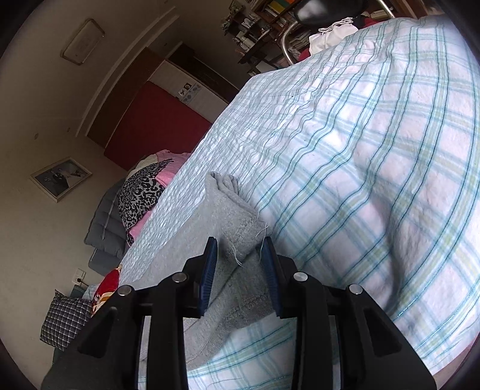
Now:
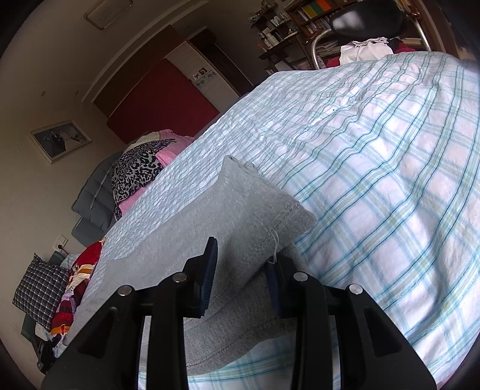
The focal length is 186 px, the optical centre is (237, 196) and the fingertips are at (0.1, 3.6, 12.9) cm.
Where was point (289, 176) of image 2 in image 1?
[255, 184]
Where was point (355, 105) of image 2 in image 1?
[312, 100]
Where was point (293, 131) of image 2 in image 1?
[264, 138]
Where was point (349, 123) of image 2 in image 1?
[304, 122]
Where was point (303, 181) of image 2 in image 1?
[264, 188]
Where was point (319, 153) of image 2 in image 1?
[278, 158]
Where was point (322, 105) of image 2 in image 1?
[288, 105]
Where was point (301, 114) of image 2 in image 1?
[271, 118]
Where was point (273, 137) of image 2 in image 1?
[249, 146]
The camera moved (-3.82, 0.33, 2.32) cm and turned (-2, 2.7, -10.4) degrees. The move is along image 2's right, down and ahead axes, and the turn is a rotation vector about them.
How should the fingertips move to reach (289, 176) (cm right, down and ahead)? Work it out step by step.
Same point in image 1: (255, 184)
Lens distortion: small
With the camera's turn undone = (255, 184) rotated by (2, -2.7, 10.4) degrees = (249, 180)
Shift in x = 249 - 289 = -40 px
Pixels from centre = 249 - 237 = 12 px
Depth = (focal length · move right - pixels from centre · move ahead) / shift = (186 · (-3.82) - 12 · 2.32) / (-40) = (-710.52 - 27.84) / (-40) = -738.36 / (-40) = 18.5 cm
Right of the camera = (x - centre x) · depth / focal length = (289 - 237) · 18.5 / 186 = 5.2 cm
Down from the camera = (y - centre y) · depth / focal length = (176 - 196) · 18.5 / 186 = -2.0 cm
Offset = (right, down, depth) - fingertips = (5.2, -2.0, 18.5) - (0.1, 3.6, 12.9) = (5.1, -5.6, 5.6) cm
Between the fingers? no
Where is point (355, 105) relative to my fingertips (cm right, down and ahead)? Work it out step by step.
Same point in image 1: (312, 100)
Lens distortion: too large to triangulate
Estimated depth ≈ 17.0 cm
Right of the camera ≈ 14.1 cm
Down from the camera ≈ -11.0 cm
Offset = (right, down, depth) - fingertips = (14.1, -11.0, 17.0) - (0.1, 3.6, 12.9) = (14.0, -14.6, 4.1) cm
Between the fingers? no
